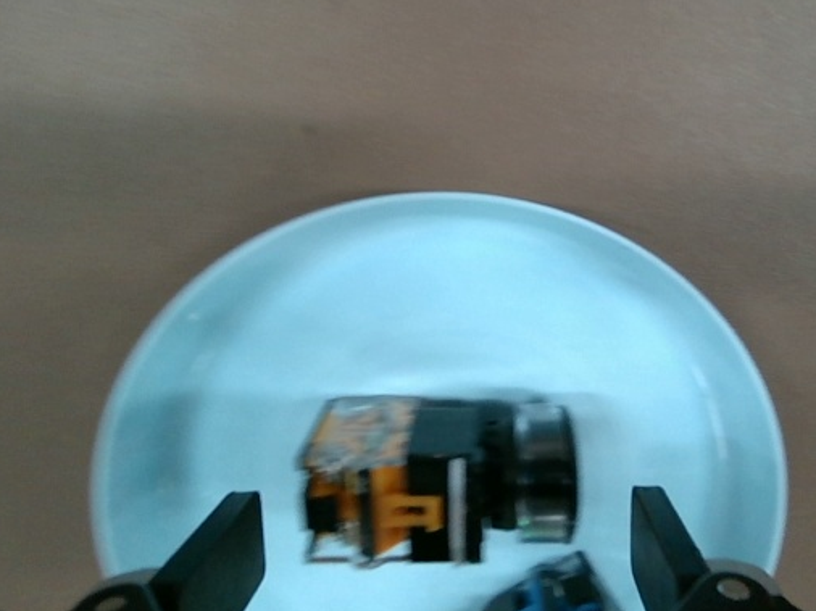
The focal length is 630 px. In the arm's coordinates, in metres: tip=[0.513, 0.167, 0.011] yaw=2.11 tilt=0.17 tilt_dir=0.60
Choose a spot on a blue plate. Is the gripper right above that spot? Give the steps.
Blue plate: pixel (453, 274)
Where the gripper would land: (451, 501)
Offset right in the picture ≈ 0.002 m
Offset up in the picture ≈ 0.056 m
Picture right, in the arm's axes = (cos(yaw), sin(yaw)) = (cos(2.11), sin(2.11)) = (-0.513, 0.858)
Picture up, in the arm's axes = (-sin(yaw), cos(yaw)) = (-0.858, -0.513)
Move = offset right · picture right + offset up · picture up = 0.002 · (-0.513, 0.858) + 0.056 · (-0.858, -0.513) = (-0.049, -0.027) m
Target = tip + move = (0.513, 0.167) + (-0.049, -0.027) = (0.464, 0.140) m
Length of the move = √((-0.049)² + (-0.027)²) = 0.056 m
Lined up (within 0.02 m)? 0.056 ≥ 0.02, so no
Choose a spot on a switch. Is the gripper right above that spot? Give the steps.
Switch: pixel (428, 479)
Where the gripper would land: (451, 501)
Offset right in the picture ≈ -0.004 m
Offset up in the picture ≈ 0.016 m
Picture right, in the arm's axes = (cos(yaw), sin(yaw)) = (cos(2.11), sin(2.11)) = (-0.513, 0.858)
Picture up, in the arm's axes = (-sin(yaw), cos(yaw)) = (-0.858, -0.513)
Move = offset right · picture right + offset up · picture up = -0.004 · (-0.513, 0.858) + 0.016 · (-0.858, -0.513) = (-0.012, -0.012) m
Target = tip + move = (0.513, 0.167) + (-0.012, -0.012) = (0.501, 0.155) m
Length of the move = √((-0.012)² + (-0.012)²) = 0.017 m
Lined up (within 0.02 m)? 0.017 < 0.02, so yes
